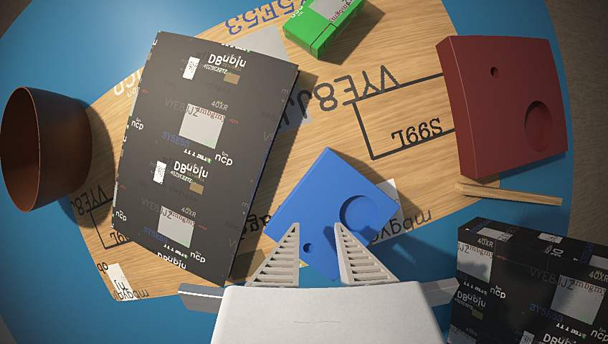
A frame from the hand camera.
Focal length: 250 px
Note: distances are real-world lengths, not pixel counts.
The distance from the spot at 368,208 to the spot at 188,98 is 16.7cm.
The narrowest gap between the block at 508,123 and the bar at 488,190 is 0.7cm.
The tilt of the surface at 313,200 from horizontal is 0 degrees.
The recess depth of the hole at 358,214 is 0.6cm.
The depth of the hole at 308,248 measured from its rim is 0.5cm.
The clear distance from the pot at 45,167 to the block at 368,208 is 21.8cm.
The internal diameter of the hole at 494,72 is 1.0cm.
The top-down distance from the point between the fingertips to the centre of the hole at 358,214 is 3.0cm.
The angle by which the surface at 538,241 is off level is 90 degrees.
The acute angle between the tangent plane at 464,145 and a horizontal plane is 90 degrees.
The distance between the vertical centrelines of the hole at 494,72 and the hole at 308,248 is 21.5cm.
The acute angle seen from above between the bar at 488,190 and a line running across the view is 7 degrees.
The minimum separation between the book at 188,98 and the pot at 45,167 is 6.1cm.
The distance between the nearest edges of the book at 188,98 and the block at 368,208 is 1.9cm.
